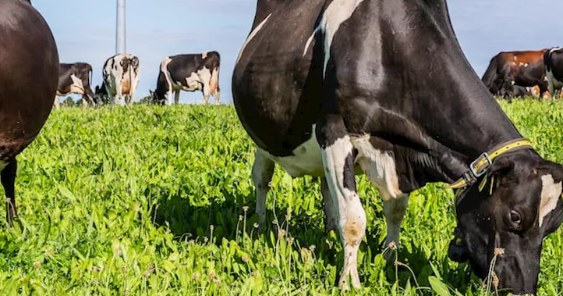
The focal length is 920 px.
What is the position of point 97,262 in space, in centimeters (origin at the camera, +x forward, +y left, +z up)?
(666, 135, -83)

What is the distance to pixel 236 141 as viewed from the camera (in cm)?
1201

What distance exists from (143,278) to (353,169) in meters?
1.61

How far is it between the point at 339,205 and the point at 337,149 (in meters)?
0.39

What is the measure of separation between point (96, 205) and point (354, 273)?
3109 mm

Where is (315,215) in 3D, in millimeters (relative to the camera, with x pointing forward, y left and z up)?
(8855, -321, -640)

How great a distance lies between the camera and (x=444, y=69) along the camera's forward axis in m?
6.24

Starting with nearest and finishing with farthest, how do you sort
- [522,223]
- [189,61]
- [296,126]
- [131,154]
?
1. [522,223]
2. [296,126]
3. [131,154]
4. [189,61]

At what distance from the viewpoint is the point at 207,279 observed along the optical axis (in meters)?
6.10

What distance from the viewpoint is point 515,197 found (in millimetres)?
5814

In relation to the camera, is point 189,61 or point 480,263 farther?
point 189,61

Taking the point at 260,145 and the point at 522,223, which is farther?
the point at 260,145

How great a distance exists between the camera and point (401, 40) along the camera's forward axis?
250 inches

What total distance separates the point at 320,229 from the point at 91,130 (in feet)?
21.7

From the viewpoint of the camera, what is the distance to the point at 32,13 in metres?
9.00

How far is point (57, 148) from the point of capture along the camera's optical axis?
479 inches

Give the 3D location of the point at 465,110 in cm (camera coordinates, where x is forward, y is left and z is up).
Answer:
(613, -120, 25)

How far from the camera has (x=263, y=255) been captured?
6933mm

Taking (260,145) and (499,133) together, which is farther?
(260,145)

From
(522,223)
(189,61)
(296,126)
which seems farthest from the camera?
(189,61)

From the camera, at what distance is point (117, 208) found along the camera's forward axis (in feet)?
27.9

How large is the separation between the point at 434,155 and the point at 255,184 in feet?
8.64

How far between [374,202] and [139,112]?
913cm
